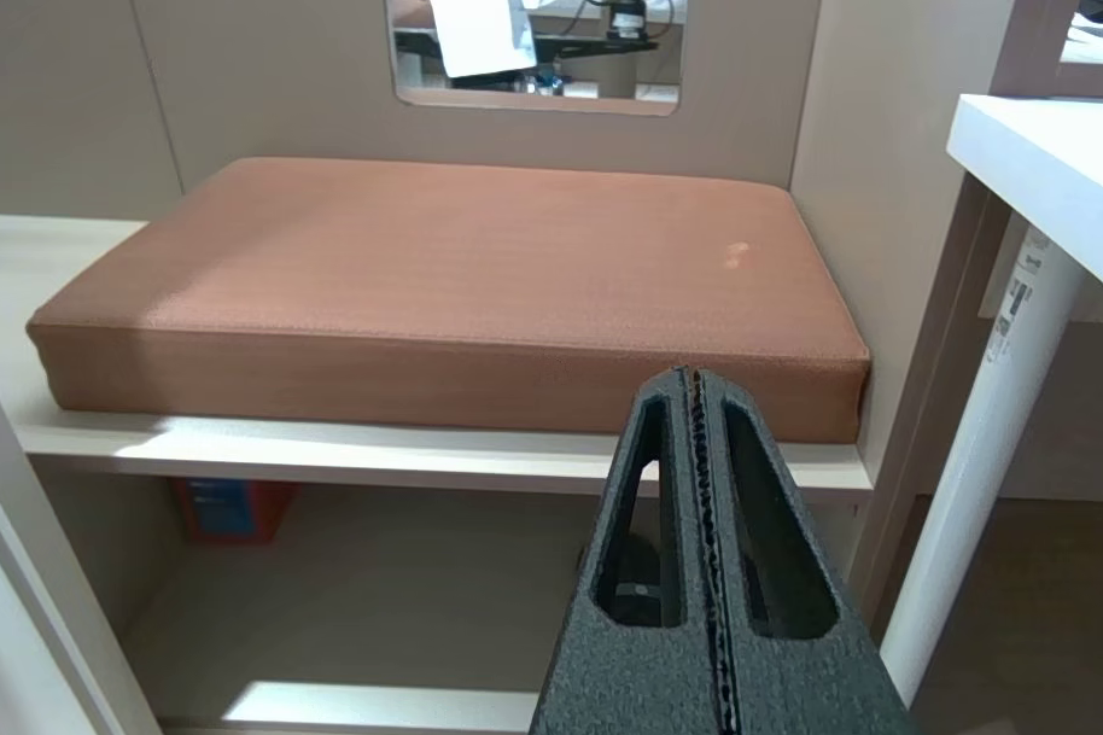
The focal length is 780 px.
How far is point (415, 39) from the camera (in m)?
0.890
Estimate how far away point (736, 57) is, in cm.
87.3
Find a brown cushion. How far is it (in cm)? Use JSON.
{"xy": [454, 264], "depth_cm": 69.3}
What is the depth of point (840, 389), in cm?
62.4
